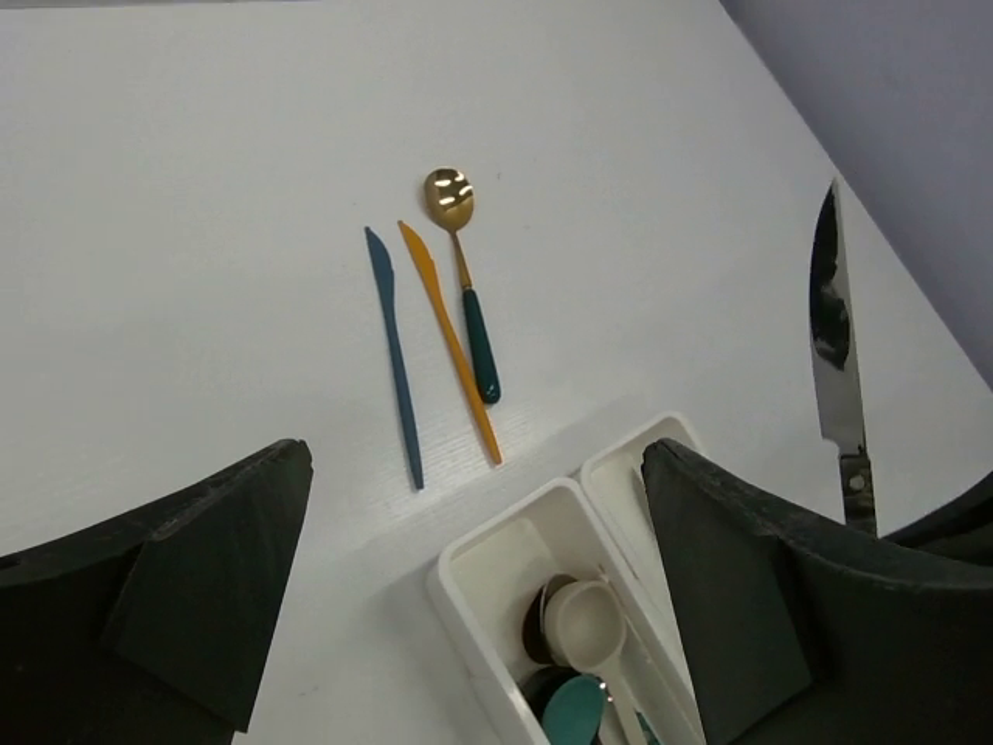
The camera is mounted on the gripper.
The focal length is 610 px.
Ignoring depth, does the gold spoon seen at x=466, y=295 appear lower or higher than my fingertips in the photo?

higher

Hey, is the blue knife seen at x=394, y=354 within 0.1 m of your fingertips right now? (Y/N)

N

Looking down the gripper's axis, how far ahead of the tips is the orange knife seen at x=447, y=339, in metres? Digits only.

0.20

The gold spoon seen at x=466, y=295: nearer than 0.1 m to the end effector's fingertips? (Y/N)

N

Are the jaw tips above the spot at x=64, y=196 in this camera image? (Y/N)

N

